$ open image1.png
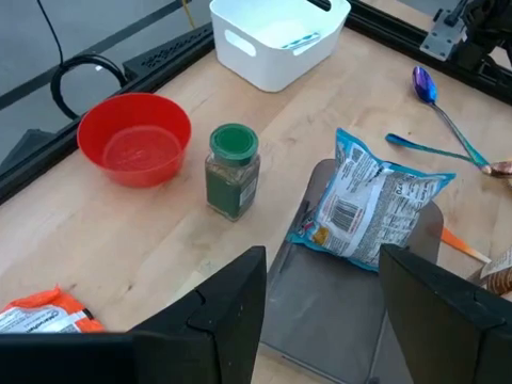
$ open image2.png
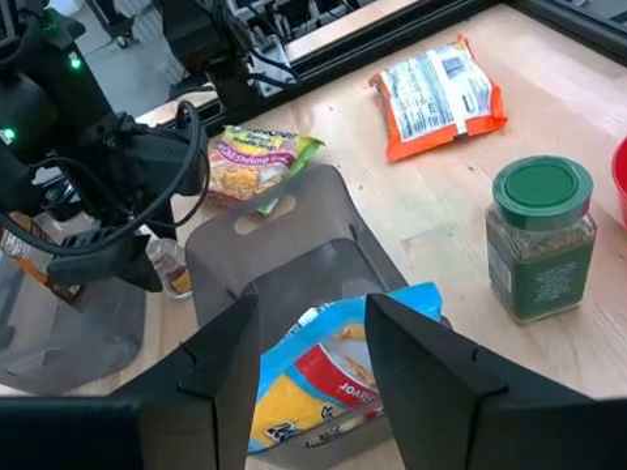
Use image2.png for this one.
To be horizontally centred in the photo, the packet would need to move left.
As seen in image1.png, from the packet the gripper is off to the left.
